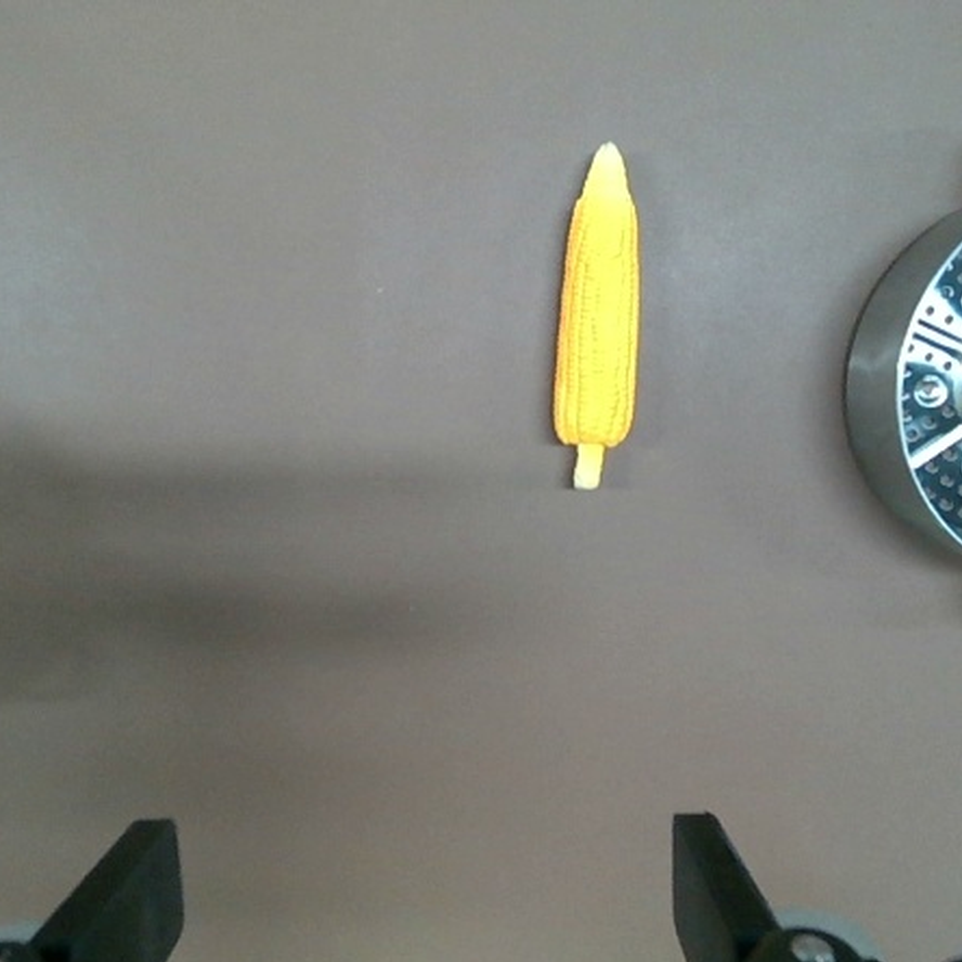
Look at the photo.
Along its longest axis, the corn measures 210 mm.
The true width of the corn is 46 mm.
